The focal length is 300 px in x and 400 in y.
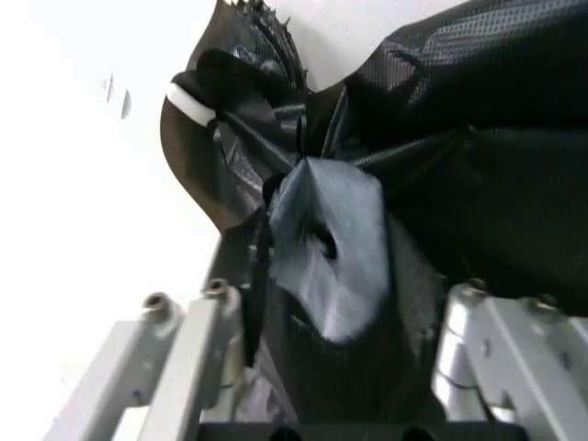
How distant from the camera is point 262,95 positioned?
0.119 m

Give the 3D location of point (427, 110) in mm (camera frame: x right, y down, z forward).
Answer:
(48, -29, 104)

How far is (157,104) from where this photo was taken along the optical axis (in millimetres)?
177

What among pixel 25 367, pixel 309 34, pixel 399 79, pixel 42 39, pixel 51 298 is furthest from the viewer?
pixel 25 367

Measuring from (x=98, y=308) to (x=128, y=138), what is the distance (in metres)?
0.143

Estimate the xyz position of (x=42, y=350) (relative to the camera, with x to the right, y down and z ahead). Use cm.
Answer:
(-27.7, 10.7, 32.8)

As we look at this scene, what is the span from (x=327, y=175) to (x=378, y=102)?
27 mm

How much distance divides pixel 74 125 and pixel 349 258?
0.204 m

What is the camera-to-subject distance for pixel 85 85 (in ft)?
0.620

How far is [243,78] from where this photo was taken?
0.119m

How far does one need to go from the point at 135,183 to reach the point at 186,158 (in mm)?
95

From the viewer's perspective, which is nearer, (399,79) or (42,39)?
(399,79)

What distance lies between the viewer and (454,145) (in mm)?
110

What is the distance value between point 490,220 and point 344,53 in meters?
0.081

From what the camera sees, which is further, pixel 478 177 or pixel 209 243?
pixel 209 243

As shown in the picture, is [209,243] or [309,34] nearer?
[309,34]

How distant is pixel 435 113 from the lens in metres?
0.104

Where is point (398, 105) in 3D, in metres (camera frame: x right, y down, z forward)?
(0.038, -0.032, 0.106)

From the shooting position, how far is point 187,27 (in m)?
0.155

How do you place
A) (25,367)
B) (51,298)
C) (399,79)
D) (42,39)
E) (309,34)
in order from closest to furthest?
(399,79) → (309,34) → (42,39) → (51,298) → (25,367)

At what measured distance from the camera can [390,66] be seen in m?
0.104

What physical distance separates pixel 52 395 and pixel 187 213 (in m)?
0.318

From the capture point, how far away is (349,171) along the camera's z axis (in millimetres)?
113
